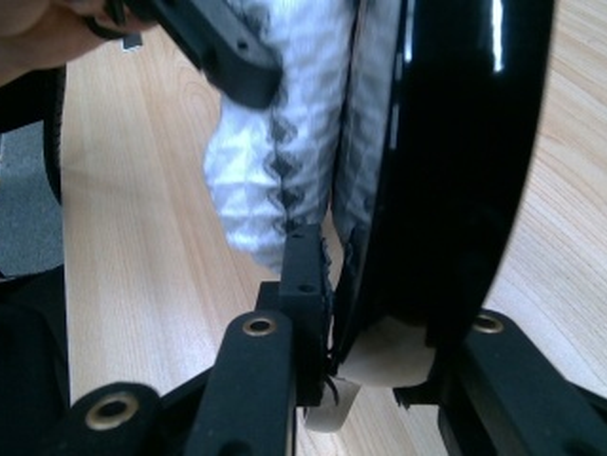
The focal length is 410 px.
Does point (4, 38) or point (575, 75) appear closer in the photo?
point (4, 38)

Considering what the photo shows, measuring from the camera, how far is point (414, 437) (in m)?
0.19

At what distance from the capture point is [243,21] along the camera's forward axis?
115mm

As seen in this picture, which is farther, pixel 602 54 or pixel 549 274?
pixel 602 54

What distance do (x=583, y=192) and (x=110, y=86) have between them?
1.397ft

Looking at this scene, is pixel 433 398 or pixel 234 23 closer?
pixel 433 398

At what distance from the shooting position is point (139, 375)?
23.2 centimetres

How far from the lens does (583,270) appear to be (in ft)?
0.75

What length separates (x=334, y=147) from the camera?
0.12 metres

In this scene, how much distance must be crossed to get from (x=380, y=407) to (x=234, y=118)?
0.16m

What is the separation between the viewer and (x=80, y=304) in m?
0.27

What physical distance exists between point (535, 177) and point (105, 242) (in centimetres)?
30.2

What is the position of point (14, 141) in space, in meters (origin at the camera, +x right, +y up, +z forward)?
(-1.028, 0.307, 1.483)

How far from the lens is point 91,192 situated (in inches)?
12.98

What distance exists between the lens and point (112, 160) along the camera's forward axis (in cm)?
34.9

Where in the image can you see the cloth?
(281,122)

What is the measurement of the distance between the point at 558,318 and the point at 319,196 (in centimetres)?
17.0

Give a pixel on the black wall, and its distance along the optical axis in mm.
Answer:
(452,143), 46 mm

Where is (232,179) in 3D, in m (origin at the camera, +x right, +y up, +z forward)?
(-0.020, 0.014, 0.120)
